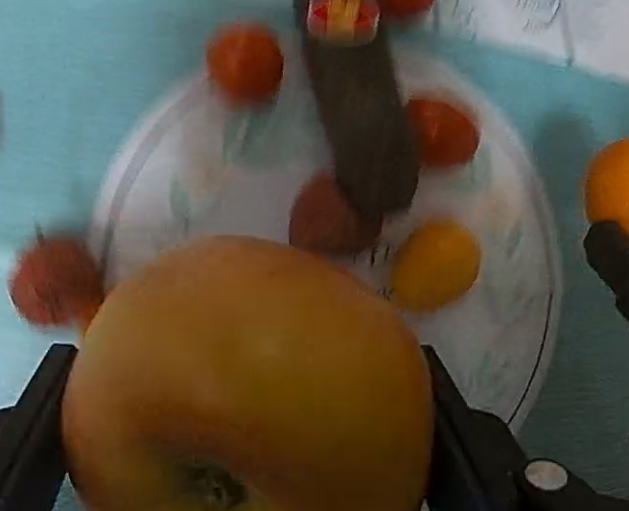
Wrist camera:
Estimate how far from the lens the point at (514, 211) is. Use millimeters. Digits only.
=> 250
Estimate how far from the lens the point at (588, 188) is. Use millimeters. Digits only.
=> 182
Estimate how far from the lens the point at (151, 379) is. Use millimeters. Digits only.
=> 74
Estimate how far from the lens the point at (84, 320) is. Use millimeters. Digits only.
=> 176
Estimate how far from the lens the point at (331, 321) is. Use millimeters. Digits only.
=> 78
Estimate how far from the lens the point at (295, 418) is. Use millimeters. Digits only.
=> 73
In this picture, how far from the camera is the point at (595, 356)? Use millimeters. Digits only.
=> 263
